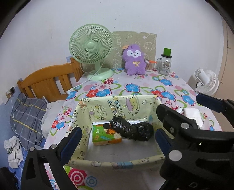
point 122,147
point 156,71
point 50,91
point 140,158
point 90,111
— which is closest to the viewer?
point 140,158

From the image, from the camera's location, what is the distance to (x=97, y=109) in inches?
9.25

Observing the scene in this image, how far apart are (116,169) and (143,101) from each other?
0.553 ft

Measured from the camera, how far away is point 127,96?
0.217 meters

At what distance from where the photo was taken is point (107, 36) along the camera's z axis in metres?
0.348

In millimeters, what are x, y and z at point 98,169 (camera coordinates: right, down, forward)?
(-29, 97, 102)

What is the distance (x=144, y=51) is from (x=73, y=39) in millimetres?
497

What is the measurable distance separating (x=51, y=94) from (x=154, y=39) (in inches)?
41.09

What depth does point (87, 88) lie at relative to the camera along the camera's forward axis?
0.454 meters

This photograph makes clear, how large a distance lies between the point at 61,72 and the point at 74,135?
717mm

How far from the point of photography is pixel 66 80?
0.661 meters

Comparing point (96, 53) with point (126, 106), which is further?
point (96, 53)

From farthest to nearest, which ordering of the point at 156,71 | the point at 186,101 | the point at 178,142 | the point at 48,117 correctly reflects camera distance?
the point at 156,71
the point at 48,117
the point at 186,101
the point at 178,142

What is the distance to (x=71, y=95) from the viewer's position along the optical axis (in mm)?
421

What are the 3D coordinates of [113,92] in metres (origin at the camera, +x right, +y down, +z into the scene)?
(-0.020, -0.045, 0.412)

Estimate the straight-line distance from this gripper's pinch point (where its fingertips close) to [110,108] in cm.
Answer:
10.4

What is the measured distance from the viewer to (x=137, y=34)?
496 mm

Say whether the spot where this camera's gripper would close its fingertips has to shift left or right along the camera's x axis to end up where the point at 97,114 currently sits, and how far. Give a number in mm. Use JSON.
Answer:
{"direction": "left", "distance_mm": 56}

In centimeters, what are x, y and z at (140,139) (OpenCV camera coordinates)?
(5.6, 9.1, 20.3)

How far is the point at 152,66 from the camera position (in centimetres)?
57.8

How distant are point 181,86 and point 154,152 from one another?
447mm

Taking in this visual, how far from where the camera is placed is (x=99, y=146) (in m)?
0.211

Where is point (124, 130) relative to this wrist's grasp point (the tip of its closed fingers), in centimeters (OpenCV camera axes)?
(1.4, 2.9, 6.7)

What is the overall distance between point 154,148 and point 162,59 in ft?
1.775

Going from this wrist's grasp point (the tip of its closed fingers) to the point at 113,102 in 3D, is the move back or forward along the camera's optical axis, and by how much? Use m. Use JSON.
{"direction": "forward", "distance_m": 0.091}

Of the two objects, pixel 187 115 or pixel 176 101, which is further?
pixel 176 101
